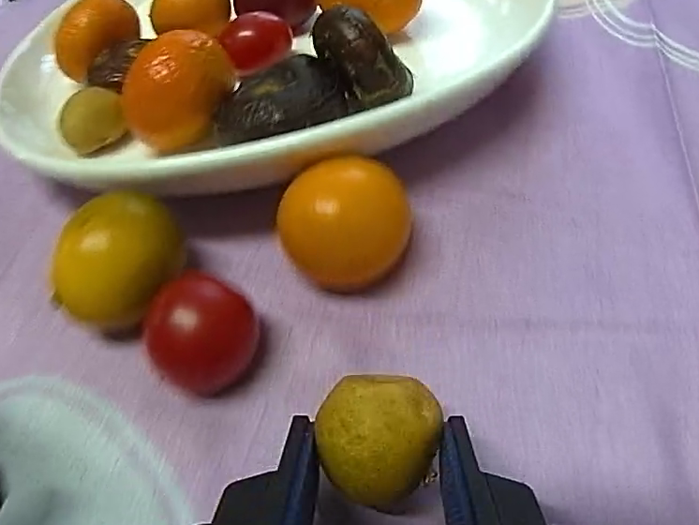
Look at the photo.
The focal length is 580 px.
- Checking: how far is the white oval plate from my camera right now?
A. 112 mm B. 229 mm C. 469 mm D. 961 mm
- B
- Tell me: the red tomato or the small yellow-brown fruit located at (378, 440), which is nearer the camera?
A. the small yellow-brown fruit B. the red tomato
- A
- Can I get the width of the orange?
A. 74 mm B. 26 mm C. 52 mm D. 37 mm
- D
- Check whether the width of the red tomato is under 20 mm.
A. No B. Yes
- A
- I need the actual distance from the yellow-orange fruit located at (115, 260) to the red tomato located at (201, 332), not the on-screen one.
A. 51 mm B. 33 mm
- B
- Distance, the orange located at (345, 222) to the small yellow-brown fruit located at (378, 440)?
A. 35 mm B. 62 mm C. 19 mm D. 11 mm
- B
